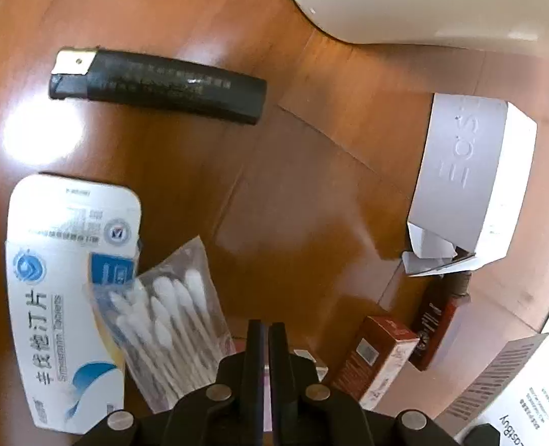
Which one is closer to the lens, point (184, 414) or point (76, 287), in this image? point (184, 414)
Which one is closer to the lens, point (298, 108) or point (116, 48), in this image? point (116, 48)
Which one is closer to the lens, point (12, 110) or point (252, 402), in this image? point (252, 402)
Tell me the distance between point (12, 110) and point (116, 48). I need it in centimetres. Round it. around 5 centimeters
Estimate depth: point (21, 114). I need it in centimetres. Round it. around 10 centimeters
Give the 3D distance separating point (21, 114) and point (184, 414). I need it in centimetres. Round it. around 14 centimeters
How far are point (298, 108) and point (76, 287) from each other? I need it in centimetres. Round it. around 14 centimeters
